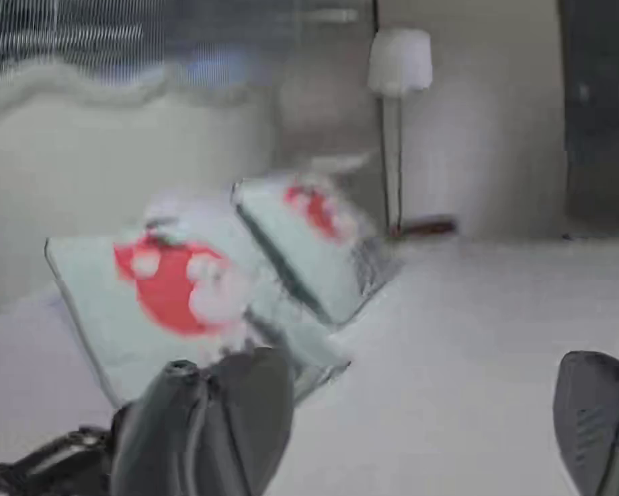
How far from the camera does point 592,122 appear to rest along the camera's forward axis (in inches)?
80.23

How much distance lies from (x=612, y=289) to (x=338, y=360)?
0.679 meters

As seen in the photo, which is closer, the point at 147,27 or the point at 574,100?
the point at 147,27

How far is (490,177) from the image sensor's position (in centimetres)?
249.0

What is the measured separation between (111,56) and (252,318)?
77.4 cm

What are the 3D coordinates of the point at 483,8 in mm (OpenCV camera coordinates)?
(1159, -1716, 2154)

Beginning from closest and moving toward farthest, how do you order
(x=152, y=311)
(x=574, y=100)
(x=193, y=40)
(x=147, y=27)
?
(x=152, y=311) < (x=147, y=27) < (x=193, y=40) < (x=574, y=100)

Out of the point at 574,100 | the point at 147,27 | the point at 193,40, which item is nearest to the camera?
the point at 147,27

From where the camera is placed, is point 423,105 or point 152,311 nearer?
point 152,311

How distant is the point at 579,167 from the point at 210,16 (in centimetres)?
175.0

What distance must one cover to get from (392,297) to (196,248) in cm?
52.3

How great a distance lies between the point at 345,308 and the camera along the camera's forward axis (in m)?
0.892

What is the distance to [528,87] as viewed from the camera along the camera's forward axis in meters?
2.182

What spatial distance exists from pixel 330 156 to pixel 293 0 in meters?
0.840

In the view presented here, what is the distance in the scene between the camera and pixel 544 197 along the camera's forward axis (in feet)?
7.753

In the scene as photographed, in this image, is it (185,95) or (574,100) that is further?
(574,100)

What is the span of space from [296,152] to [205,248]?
1161mm

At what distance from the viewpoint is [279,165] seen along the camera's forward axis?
148.7 centimetres

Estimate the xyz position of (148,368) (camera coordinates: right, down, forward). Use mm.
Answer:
(-232, 168, 507)

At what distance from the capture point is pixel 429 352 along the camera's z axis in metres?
0.709

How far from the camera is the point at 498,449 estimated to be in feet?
1.437

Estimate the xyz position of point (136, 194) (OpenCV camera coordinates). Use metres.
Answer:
(-0.453, -0.120, 0.945)

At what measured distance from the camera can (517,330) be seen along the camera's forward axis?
700 millimetres
